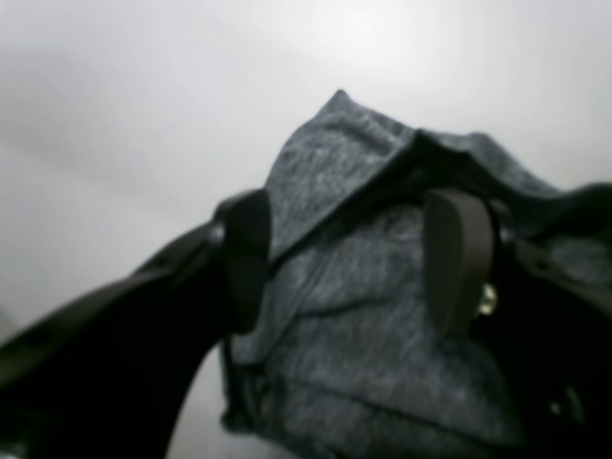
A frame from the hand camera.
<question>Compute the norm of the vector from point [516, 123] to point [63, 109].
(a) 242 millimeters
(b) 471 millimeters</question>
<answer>(a) 242 millimeters</answer>
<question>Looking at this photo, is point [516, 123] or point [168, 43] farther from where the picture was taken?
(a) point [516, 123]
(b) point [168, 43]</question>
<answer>(b) point [168, 43]</answer>
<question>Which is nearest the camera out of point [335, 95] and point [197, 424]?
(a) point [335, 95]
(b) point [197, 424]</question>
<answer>(a) point [335, 95]</answer>
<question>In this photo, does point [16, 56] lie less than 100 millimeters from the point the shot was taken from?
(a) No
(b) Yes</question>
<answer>(a) No</answer>
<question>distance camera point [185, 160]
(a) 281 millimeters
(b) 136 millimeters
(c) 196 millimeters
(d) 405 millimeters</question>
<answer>(c) 196 millimeters</answer>
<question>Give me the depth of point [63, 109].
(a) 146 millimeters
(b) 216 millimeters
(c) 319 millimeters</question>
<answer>(b) 216 millimeters</answer>
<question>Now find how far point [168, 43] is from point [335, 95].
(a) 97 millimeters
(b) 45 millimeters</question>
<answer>(a) 97 millimeters</answer>
